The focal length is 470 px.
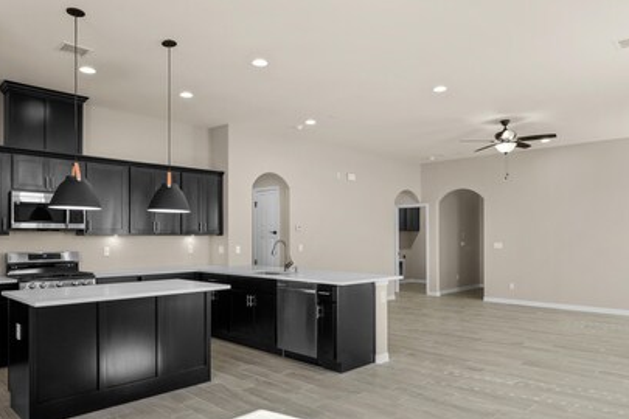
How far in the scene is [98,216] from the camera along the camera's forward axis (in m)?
5.79

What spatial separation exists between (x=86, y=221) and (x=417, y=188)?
723 centimetres

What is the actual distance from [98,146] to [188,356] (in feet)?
11.3

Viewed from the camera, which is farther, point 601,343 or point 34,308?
point 601,343

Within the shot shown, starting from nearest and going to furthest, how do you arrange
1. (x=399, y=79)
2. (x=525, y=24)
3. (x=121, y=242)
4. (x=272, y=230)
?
(x=525, y=24) → (x=399, y=79) → (x=121, y=242) → (x=272, y=230)

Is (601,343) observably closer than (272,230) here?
Yes

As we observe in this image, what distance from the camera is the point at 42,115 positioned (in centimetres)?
544

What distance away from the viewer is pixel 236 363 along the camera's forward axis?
4893mm

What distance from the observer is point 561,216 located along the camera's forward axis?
8.80m

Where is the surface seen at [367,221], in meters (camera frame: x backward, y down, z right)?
(-9.30, 0.26, 1.05)

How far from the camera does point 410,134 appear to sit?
7.88 m

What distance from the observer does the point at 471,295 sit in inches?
414

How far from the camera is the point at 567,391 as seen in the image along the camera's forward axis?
13.2 ft

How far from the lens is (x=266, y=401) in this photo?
377cm

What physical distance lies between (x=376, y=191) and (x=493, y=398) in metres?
6.07

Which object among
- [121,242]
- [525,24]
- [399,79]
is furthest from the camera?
[121,242]

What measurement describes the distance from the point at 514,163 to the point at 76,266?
26.3ft

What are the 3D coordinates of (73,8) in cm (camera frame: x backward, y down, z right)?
(-360, -150, -181)

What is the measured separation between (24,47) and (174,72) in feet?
4.40

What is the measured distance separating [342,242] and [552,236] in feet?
13.1

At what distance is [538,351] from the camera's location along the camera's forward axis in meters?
5.44

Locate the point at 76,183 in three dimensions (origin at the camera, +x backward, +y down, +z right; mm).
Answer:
(-3754, -197, -1916)

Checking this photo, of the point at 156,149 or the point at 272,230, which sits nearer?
the point at 156,149
